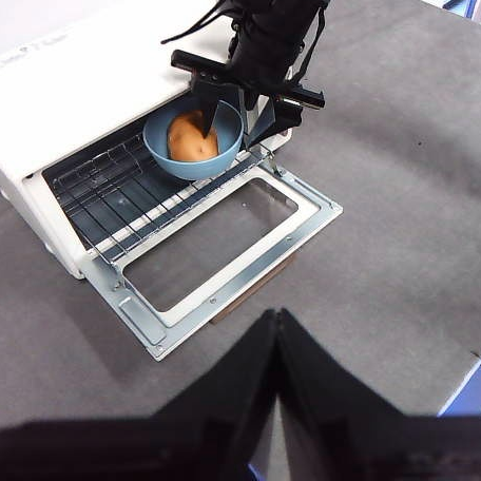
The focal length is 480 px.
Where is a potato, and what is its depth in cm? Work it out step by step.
Pixel: (190, 136)
Edges: (193, 111), (193, 161)
Size in pixels = 161 - 111 = 50 px
Physical size ≈ 6.4 cm
Depth = focal length · physical size / size in pixels = 480 · 6.4 / 50 = 61.4 cm
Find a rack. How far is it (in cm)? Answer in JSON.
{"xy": [126, 191], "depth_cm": 65.3}
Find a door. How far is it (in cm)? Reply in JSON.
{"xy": [220, 250], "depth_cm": 63.0}
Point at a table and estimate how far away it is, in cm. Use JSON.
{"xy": [427, 165], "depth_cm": 71.4}
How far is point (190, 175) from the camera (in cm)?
60.1
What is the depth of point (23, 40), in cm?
74.5
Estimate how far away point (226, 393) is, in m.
0.09
